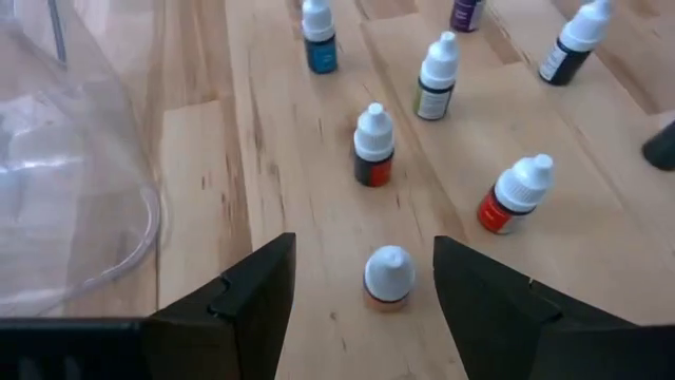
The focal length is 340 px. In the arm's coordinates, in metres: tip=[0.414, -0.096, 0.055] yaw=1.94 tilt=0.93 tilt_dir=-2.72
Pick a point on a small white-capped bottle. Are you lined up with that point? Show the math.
Small white-capped bottle: pixel (389, 277)
Spot straight below the gripper: (371, 260)
Gap right in the picture: about 0.006 m
Gap up in the picture: about -0.004 m
Picture right, in the arm's axes = (cos(yaw), sin(yaw)) = (cos(1.94), sin(1.94)) = (-0.361, 0.933)
Picture up, in the arm's axes = (-sin(yaw), cos(yaw)) = (-0.933, -0.361)
Move = gap right * picture right + gap up * picture up = 0.006 * (-0.361, 0.933) + (-0.004) * (-0.933, -0.361) = (0.002, 0.007) m
Target = tip + move = (0.414, -0.096) + (0.002, 0.007) = (0.416, -0.089) m
Distance to move = sqrt(0.002^2 + 0.007^2) = 0.007 m
Lined up (within 0.02 m)? 0.007 < 0.02, so yes
